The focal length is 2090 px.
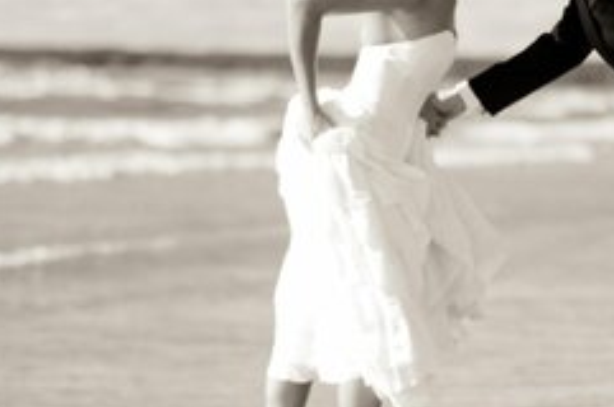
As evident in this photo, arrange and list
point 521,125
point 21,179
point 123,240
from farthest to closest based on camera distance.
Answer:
point 521,125 > point 21,179 > point 123,240

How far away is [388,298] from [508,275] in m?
7.25

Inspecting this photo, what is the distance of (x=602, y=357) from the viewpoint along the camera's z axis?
8919 mm

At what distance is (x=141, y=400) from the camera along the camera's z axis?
314 inches

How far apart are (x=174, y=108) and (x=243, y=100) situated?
582 centimetres

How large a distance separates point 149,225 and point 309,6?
11.5 meters

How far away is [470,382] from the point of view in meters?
8.24

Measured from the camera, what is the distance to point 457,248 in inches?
212

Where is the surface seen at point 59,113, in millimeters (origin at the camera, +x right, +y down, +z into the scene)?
(-5446, -1995, 46897)

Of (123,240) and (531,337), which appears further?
(123,240)

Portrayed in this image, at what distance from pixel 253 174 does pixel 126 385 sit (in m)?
15.9

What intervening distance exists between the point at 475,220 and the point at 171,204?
44.7ft

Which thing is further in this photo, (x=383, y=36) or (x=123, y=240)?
(x=123, y=240)

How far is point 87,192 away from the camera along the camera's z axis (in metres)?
20.4

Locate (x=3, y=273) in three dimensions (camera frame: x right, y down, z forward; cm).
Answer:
(-180, 42, 1266)

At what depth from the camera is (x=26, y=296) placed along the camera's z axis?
1144cm

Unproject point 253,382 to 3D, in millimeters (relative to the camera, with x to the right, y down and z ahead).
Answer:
(-214, 721, 8433)

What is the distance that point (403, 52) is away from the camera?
5.31m

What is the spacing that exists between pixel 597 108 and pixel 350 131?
52.6 m

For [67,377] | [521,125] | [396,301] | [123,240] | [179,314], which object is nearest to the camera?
[396,301]

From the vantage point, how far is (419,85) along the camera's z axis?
533 cm

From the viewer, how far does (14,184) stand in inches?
834

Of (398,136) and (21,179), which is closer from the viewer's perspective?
(398,136)
